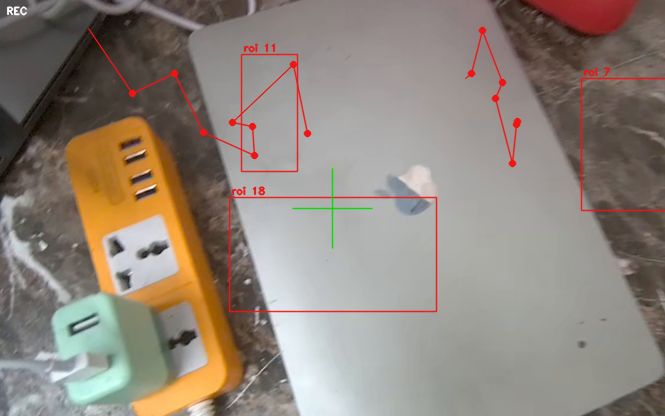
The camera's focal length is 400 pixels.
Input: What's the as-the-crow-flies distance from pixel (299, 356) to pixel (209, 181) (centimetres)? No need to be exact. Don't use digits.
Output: Twelve centimetres.
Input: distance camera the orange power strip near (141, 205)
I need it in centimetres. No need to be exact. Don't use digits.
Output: Twenty-three centimetres.
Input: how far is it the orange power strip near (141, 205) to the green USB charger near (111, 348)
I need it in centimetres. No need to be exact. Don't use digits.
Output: Nine centimetres.
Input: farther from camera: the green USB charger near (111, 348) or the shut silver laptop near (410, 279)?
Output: The shut silver laptop.
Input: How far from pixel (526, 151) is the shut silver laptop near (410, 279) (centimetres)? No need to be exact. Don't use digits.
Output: Eleven centimetres.
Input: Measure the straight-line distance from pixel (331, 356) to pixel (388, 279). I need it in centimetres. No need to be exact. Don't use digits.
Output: Five centimetres.
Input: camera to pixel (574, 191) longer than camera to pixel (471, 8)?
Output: No.
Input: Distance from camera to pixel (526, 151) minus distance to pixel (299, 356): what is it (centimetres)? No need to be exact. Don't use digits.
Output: Four centimetres.
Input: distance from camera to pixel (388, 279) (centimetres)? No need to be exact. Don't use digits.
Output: Twenty-three centimetres.
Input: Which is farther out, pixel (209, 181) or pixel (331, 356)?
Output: Pixel (209, 181).
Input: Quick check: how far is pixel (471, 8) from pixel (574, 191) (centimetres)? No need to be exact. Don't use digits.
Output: Fourteen centimetres.
